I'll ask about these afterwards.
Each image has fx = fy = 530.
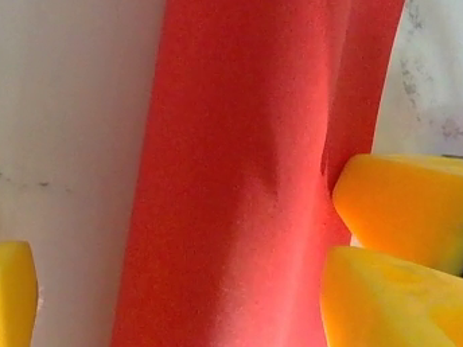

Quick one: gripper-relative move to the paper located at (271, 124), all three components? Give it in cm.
right: 1.7 cm / up: 2.0 cm / forward: 2.0 cm
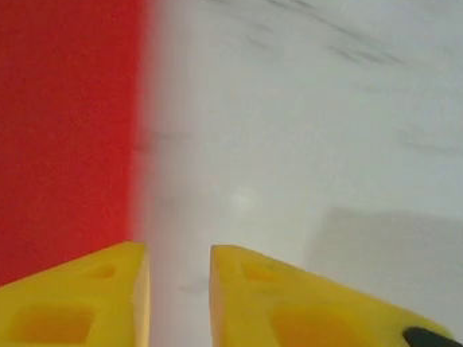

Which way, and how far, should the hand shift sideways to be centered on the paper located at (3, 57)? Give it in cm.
left: 5.5 cm
